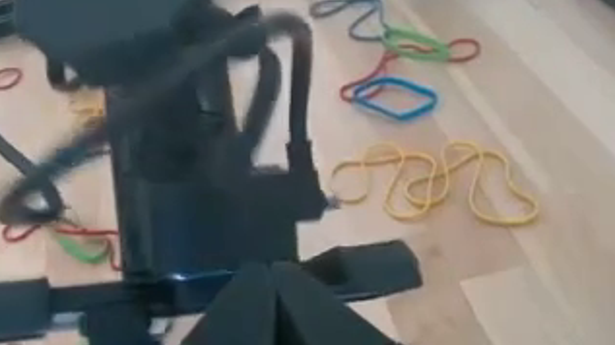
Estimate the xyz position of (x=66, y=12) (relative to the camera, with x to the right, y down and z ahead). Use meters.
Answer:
(-0.074, -0.049, 0.183)

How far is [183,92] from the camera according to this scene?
0.727ft

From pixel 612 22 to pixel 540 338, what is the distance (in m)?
0.340

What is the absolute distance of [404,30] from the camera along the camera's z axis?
2.109 feet

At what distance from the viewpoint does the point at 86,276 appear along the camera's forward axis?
0.451 m

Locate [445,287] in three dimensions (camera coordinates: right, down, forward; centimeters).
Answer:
(8.4, 7.3, 41.5)

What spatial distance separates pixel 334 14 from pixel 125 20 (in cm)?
51.8

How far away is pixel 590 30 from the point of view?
60.0cm

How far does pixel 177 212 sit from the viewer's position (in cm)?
22.0

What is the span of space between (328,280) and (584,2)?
19.04 inches

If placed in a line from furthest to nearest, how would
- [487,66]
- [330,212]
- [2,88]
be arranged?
1. [2,88]
2. [487,66]
3. [330,212]

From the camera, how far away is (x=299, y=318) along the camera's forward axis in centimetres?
8.3

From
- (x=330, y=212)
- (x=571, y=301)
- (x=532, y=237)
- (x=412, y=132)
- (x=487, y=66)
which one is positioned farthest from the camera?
(x=487, y=66)

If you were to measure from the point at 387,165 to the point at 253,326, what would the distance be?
0.429 meters

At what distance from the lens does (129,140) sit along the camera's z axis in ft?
0.748

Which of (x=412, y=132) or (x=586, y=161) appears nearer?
(x=586, y=161)

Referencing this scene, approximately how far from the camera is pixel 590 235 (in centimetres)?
43.5

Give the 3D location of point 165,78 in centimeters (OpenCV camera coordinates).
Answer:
(-4.9, -3.3, 21.3)

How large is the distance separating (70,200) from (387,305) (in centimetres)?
28.1

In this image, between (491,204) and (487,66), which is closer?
(491,204)

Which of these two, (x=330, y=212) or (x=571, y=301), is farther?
(x=330, y=212)

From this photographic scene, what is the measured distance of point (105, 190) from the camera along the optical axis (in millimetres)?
519

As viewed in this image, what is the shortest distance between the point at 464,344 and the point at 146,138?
0.246 m
